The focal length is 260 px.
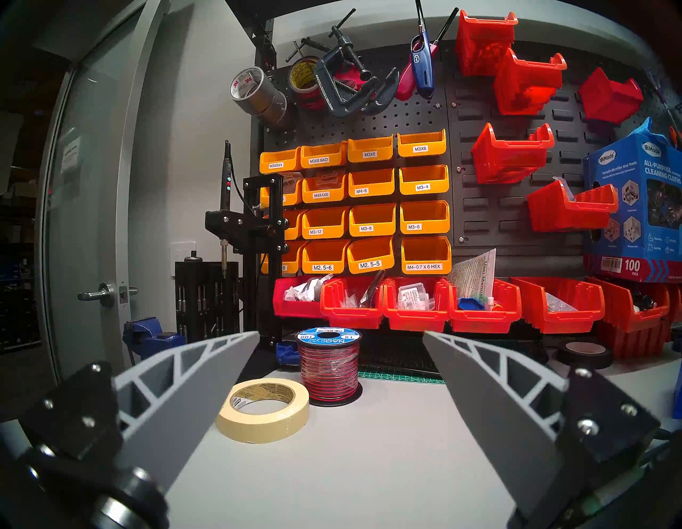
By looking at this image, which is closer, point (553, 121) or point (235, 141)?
point (553, 121)

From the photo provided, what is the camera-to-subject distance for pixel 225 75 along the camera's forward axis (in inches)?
32.37

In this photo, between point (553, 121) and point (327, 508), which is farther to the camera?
point (553, 121)

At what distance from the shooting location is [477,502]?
166mm

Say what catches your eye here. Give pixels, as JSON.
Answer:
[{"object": "tape roll", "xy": [262, 409]}]

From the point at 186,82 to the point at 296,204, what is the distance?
0.829 metres

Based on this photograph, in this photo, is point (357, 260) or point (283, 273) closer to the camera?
point (357, 260)

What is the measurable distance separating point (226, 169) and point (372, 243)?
0.994ft

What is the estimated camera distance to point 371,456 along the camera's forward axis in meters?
0.238

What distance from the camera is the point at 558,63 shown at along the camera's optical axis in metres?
0.331

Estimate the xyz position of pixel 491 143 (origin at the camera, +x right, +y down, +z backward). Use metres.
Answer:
(0.242, -0.193, -0.381)

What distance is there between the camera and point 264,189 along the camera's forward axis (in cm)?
57.7

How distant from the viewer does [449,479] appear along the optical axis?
0.198 metres

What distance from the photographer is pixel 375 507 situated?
0.572 ft

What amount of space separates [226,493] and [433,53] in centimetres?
72.4

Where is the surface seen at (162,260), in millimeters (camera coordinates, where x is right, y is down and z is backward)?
(-659, -16, -901)

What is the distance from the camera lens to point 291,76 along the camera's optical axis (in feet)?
1.778

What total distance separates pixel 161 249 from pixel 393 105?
912 millimetres
